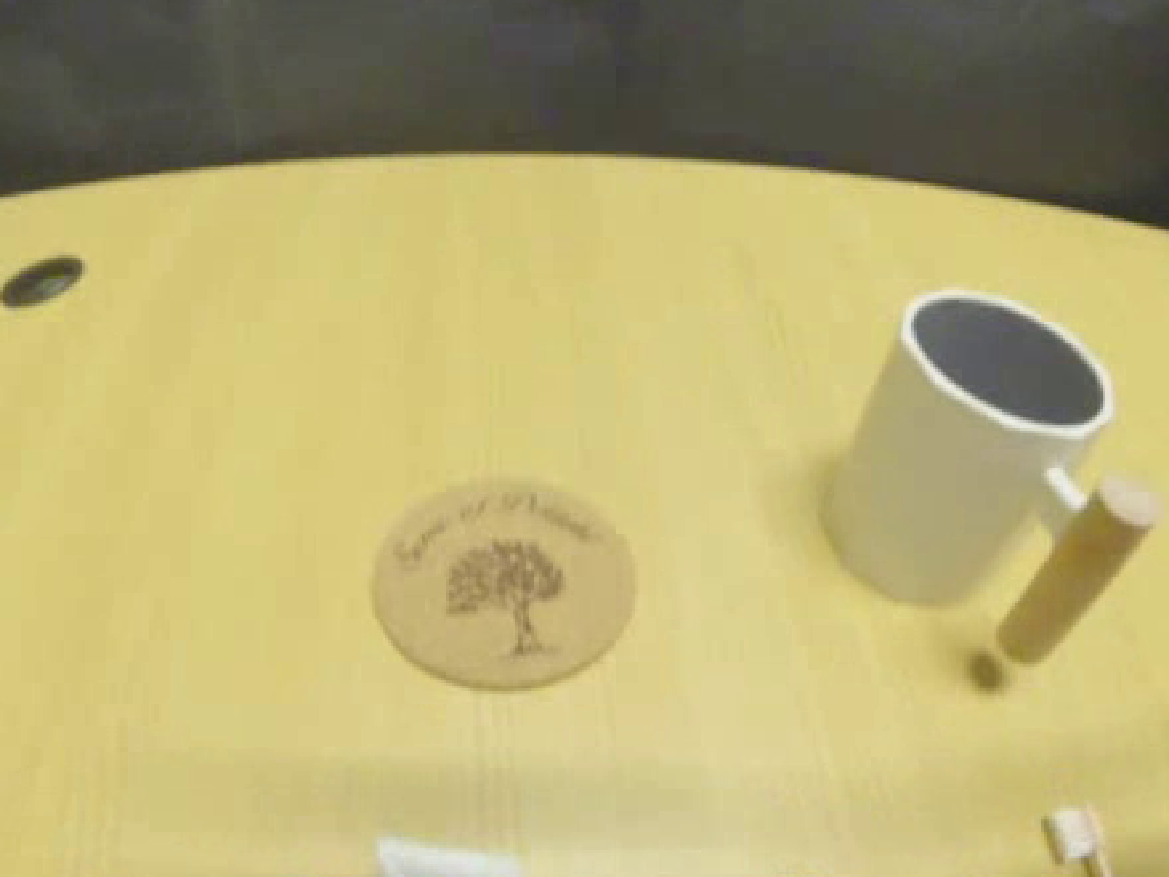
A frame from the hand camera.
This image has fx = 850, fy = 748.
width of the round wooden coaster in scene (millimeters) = 96
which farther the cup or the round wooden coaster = round wooden coaster
